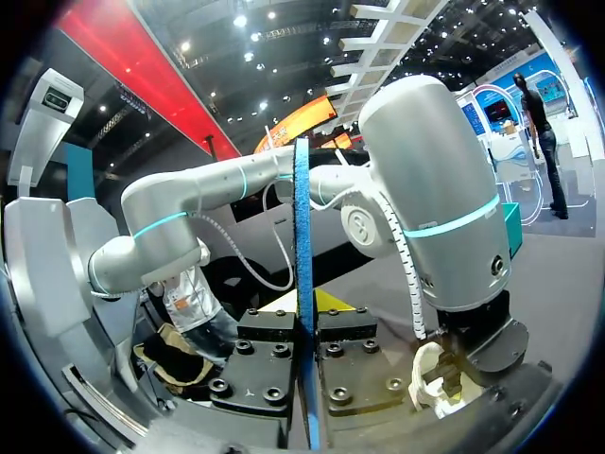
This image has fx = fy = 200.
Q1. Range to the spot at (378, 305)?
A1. 1.9 feet

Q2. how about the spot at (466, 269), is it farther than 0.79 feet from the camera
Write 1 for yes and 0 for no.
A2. 0

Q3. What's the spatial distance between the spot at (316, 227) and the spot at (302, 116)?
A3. 16.1 feet

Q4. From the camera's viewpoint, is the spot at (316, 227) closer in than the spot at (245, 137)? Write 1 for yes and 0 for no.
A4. 1

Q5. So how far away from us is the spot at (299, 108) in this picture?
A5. 20.7 feet

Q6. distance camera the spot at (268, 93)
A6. 17.7 feet

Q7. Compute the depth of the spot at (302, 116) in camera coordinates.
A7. 19.9 feet

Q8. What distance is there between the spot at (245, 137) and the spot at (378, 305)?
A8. 23.6 feet

